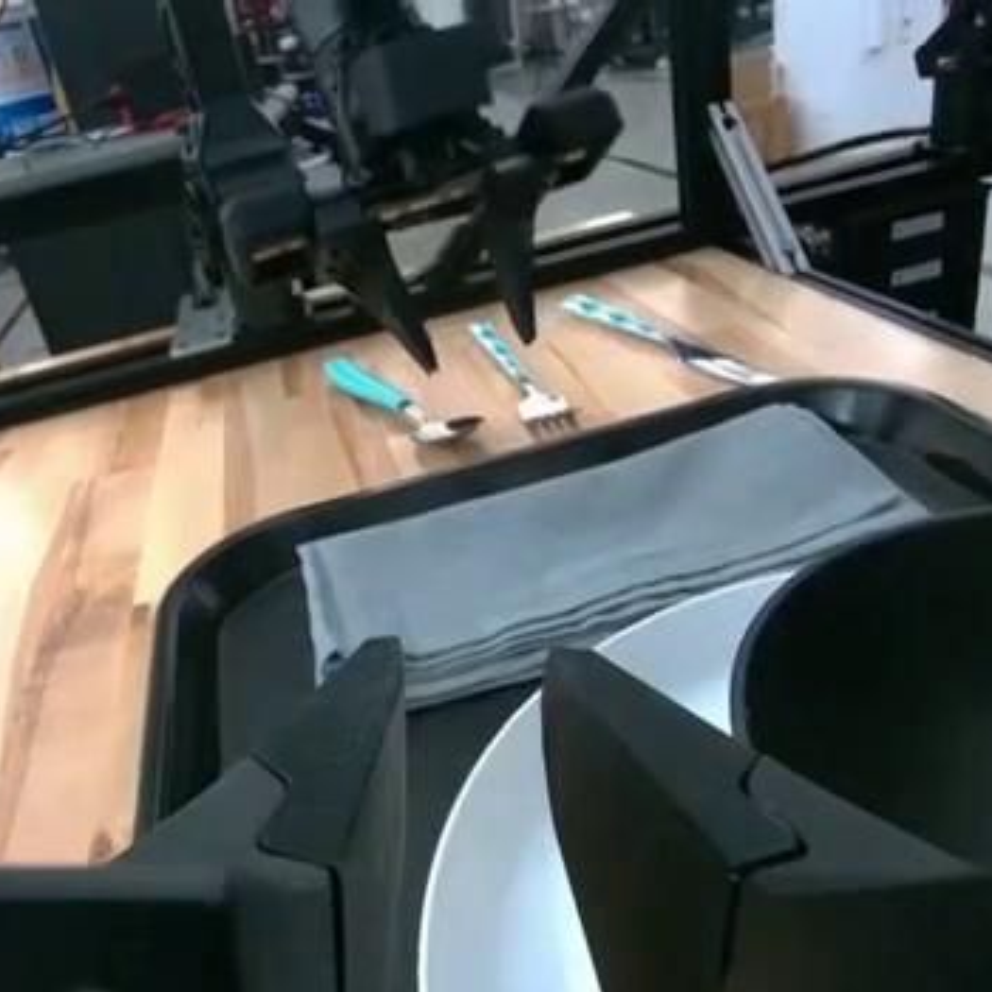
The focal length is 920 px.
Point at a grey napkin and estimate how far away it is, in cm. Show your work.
Pixel: (491, 579)
Edges: (312, 642), (880, 474)
Span in the image = sqrt((880 - 312)**2 + (642 - 474)**2) = 592 px
True span ~ 25.0 cm
Depth = focal length * true span / span in the image = 920 * 25.0 / 592 = 38.9 cm
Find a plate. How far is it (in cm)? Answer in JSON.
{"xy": [505, 953], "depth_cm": 22.1}
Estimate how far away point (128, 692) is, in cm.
37.6
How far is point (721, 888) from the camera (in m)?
0.06
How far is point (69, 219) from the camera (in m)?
0.95
